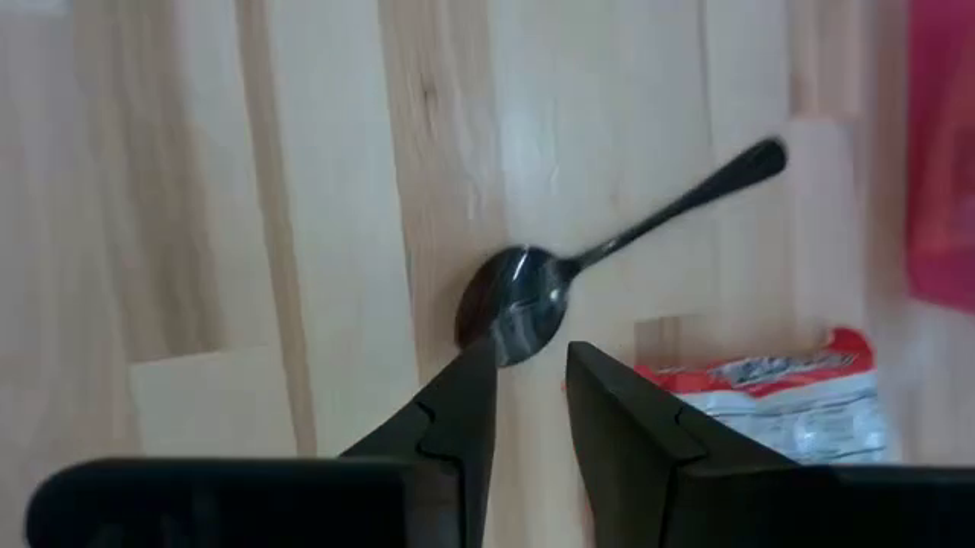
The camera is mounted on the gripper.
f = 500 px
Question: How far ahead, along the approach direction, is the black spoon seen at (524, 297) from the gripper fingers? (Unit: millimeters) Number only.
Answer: 60

